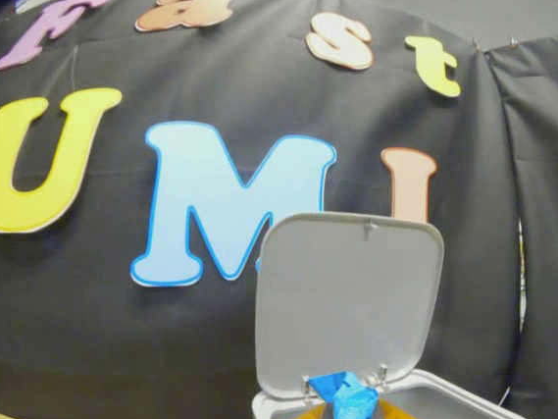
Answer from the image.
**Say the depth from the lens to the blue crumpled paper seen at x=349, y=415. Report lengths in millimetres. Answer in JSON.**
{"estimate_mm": 94}

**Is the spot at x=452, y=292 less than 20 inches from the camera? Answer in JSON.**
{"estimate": false}

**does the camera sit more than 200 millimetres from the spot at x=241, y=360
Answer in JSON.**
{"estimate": true}

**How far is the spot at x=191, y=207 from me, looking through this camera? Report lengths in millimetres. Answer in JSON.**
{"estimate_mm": 579}

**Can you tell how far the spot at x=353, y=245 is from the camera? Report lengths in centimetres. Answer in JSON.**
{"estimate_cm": 28.6}

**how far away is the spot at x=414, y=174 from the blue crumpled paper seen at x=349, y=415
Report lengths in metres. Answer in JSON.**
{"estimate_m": 0.773}

